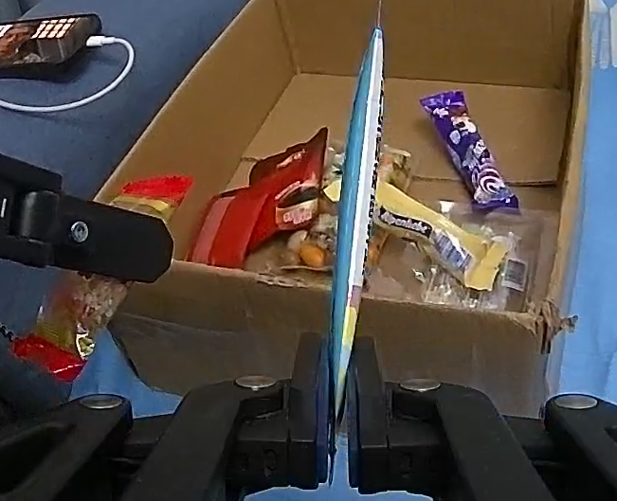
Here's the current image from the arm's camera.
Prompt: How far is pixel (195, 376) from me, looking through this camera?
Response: 456 mm

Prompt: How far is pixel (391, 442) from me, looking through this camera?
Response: 94 mm

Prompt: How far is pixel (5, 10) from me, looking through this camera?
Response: 971 mm

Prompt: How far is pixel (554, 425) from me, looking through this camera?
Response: 89 mm

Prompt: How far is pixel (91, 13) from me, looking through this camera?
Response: 595 mm

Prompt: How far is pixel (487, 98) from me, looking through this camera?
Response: 598 mm

